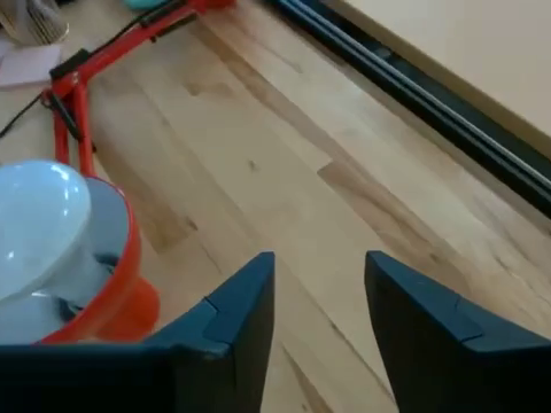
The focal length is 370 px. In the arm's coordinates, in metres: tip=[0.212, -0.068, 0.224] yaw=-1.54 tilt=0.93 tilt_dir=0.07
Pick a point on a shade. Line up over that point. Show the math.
Shade: at (117, 275)
Where the gripper would land: (322, 382)
Error right in the picture ~ -0.116 m
Error up in the picture ~ 0.037 m
Picture right, in the arm's axes = (cos(yaw), sin(yaw)) = (cos(-1.54), sin(-1.54)) = (0.031, -1.000)
Picture up, in the arm's axes = (-sin(yaw), cos(yaw)) = (1.000, 0.031)
Move = error right * picture right + error up * picture up = -0.116 * (0.031, -1.000) + 0.037 * (1.000, 0.031) = (0.033, 0.117) m
New position = tip + move = (0.212, -0.068) + (0.033, 0.117) = (0.245, 0.049) m
Distance to move = sqrt(0.033**2 + 0.117**2) = 0.122 m
Lined up already (within 0.02 m)? 0.122 >= 0.02, so no
